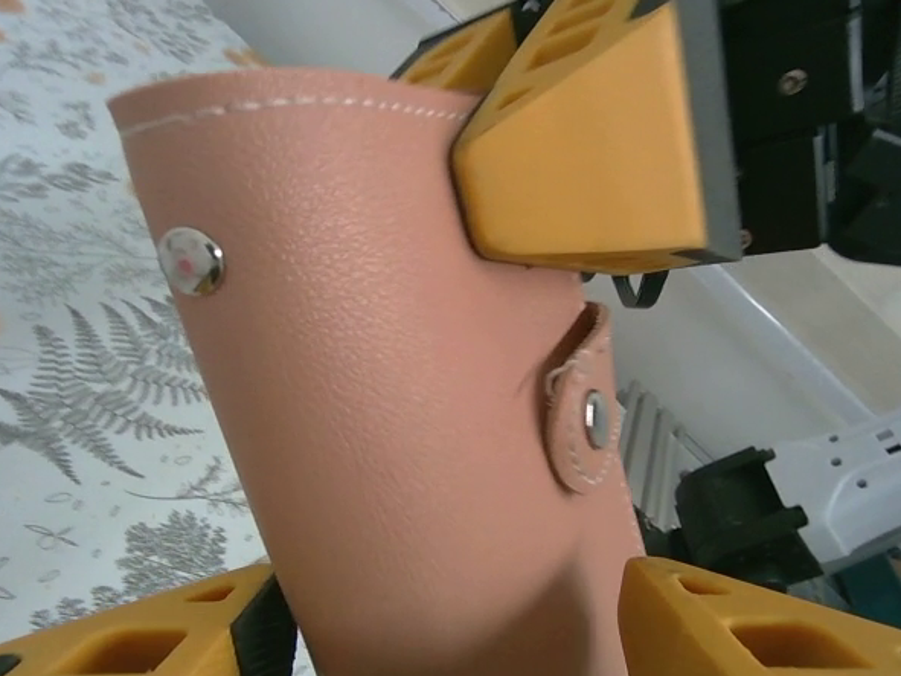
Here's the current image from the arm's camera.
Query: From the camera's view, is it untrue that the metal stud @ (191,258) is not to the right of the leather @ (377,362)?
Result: no
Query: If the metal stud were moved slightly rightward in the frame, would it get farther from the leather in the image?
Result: no
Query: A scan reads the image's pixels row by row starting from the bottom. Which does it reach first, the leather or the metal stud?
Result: the leather
